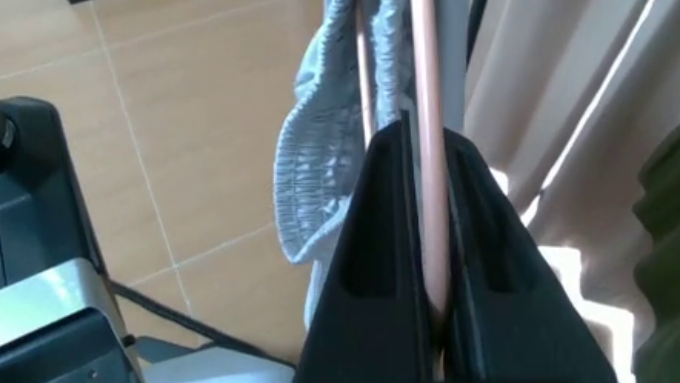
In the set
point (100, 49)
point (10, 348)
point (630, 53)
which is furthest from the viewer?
point (100, 49)

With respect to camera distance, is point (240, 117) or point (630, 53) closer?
point (630, 53)

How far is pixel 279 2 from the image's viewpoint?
1.735 meters

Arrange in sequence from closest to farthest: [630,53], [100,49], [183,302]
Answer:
[630,53] < [183,302] < [100,49]

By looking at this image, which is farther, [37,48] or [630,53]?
[37,48]

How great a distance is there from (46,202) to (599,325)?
112.2 cm

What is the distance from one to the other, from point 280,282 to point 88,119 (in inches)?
30.36

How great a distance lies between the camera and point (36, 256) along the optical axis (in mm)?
452

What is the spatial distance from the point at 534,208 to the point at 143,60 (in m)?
1.258

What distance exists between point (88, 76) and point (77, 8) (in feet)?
1.135

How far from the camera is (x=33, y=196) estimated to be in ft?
1.583

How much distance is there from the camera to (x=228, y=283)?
1212 mm

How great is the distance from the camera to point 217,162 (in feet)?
4.585

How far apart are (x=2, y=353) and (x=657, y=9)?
813mm

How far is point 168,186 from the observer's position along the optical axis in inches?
53.46

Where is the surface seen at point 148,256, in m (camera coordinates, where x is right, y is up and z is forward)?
(-0.457, -0.154, 1.251)

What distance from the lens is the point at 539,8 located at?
0.855m

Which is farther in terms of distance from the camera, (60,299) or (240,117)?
(240,117)

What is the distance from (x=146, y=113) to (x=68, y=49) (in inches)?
15.92

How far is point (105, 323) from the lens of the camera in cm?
43.3

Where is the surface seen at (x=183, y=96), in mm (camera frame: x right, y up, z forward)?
(-466, 288, 1527)

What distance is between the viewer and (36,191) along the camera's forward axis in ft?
1.589

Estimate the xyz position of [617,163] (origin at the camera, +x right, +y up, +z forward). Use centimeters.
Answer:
(51.4, 5.0, 87.5)
